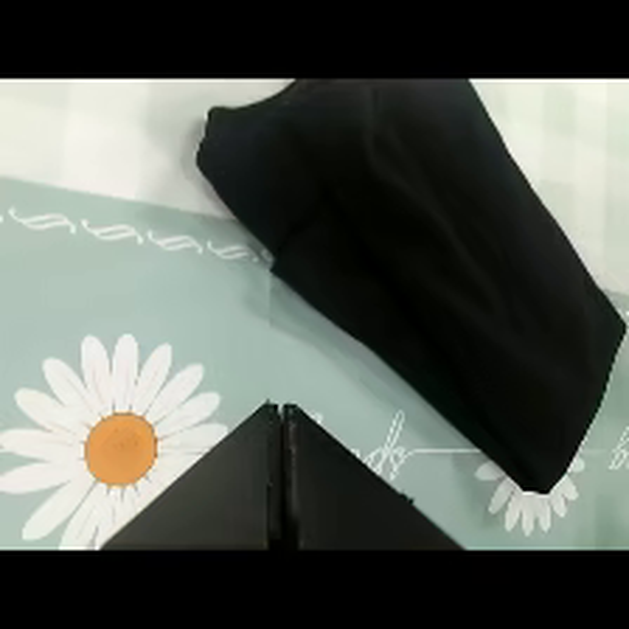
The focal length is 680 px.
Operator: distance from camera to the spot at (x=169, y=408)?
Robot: 363 mm
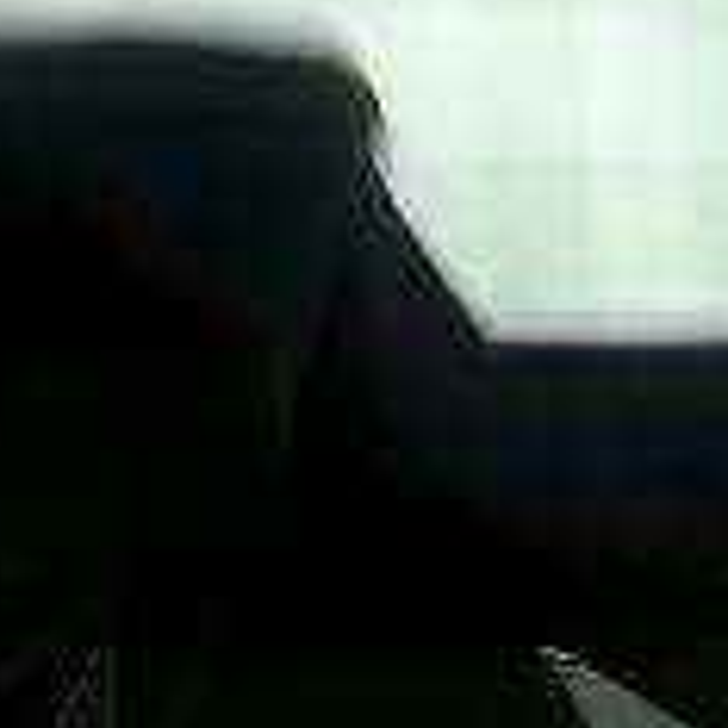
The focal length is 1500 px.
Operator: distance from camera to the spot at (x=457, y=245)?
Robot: 390 mm
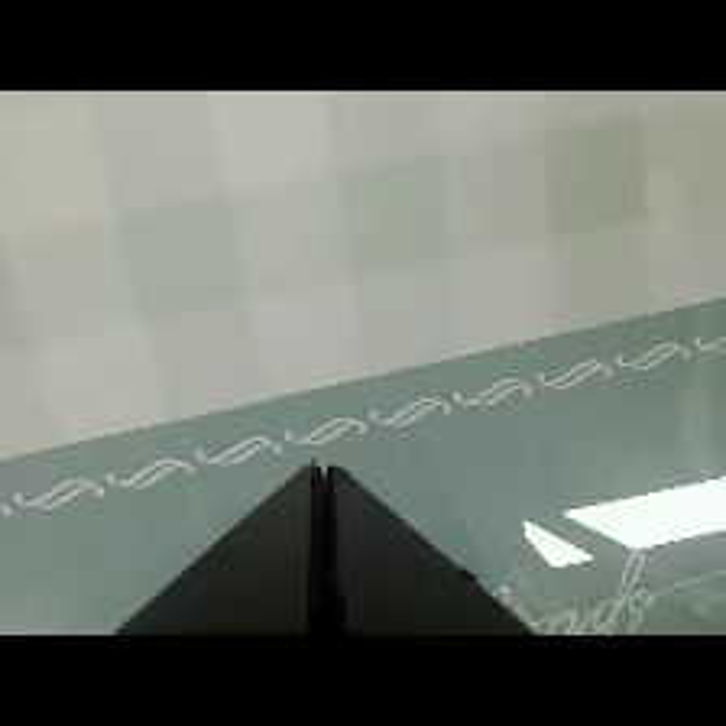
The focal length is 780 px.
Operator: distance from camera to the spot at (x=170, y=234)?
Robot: 279 mm
